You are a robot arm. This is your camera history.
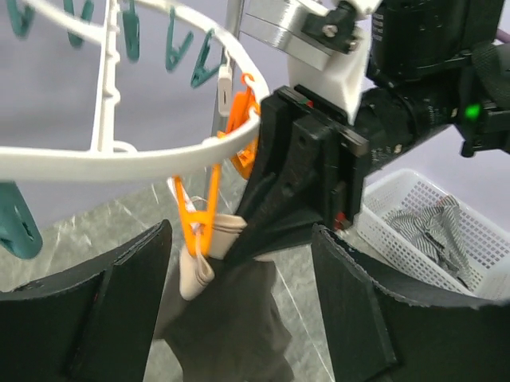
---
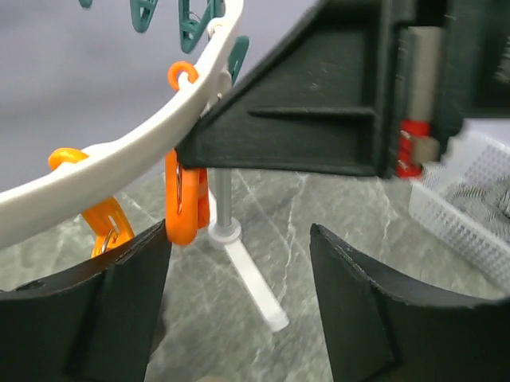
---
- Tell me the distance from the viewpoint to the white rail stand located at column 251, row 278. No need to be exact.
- 49 centimeters
